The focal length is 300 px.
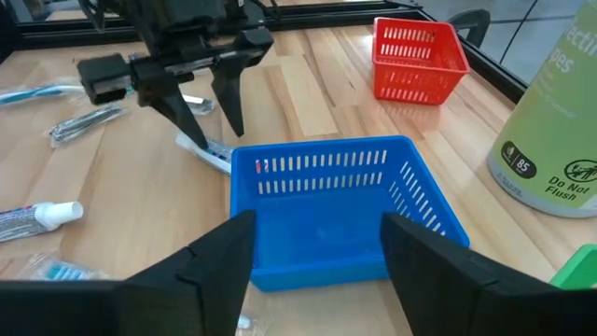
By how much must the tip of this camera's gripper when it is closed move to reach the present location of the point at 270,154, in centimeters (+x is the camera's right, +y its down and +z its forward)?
(-3.2, -3.1, 14.7)

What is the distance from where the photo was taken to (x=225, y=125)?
0.365m

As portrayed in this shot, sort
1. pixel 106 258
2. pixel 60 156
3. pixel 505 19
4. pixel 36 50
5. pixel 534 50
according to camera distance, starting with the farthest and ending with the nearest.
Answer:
pixel 505 19, pixel 534 50, pixel 36 50, pixel 60 156, pixel 106 258

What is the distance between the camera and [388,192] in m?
0.288

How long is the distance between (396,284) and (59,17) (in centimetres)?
77.5

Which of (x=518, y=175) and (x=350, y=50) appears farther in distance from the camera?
(x=350, y=50)

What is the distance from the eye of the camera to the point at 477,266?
0.065 m

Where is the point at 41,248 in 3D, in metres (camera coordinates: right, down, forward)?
(-0.210, 0.065, 0.248)

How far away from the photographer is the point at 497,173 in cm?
30.1

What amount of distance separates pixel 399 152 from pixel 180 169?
0.712ft

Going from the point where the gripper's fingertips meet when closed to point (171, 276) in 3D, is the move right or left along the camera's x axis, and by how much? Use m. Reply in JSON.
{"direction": "left", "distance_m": 0.036}

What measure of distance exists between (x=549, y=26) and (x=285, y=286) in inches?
153.88

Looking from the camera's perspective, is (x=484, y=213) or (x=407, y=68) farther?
(x=407, y=68)

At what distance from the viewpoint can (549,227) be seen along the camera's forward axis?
0.270m

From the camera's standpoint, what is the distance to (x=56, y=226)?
0.255m

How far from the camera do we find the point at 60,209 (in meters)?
0.252

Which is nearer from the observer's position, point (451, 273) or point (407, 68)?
point (451, 273)

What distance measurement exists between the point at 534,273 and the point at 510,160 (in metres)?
0.104

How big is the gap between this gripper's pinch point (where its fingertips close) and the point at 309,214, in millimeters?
165

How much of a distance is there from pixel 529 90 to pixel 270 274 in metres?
0.274

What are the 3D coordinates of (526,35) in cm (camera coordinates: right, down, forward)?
(211.2, -122.3, 274.8)

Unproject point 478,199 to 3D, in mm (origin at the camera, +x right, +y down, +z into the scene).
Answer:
(177, 29, 291)

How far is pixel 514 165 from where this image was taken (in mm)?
280

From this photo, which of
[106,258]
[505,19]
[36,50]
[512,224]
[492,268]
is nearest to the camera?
[492,268]

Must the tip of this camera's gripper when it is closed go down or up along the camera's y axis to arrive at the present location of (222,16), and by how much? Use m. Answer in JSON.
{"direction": "up", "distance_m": 0.149}

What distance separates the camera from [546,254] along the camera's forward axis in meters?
0.250

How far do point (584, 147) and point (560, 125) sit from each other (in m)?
0.022
